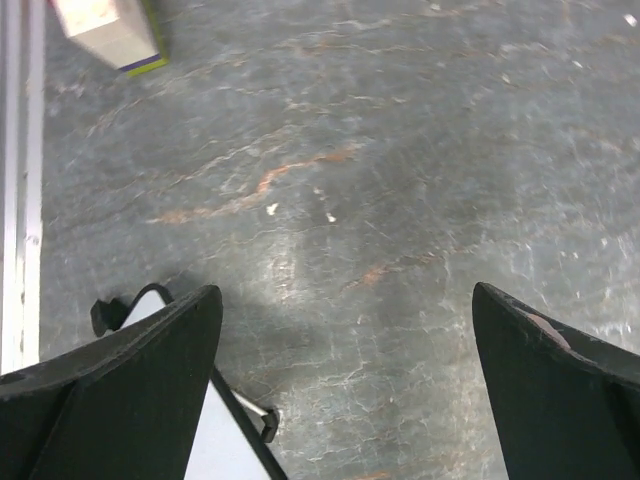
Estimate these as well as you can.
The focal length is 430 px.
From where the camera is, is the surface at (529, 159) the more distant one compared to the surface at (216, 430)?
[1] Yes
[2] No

1

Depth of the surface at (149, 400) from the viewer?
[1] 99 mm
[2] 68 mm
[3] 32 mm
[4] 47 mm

1

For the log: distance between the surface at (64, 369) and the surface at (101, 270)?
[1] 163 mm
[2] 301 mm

2

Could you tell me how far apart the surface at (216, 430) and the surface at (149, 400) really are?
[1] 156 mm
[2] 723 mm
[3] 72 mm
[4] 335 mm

1

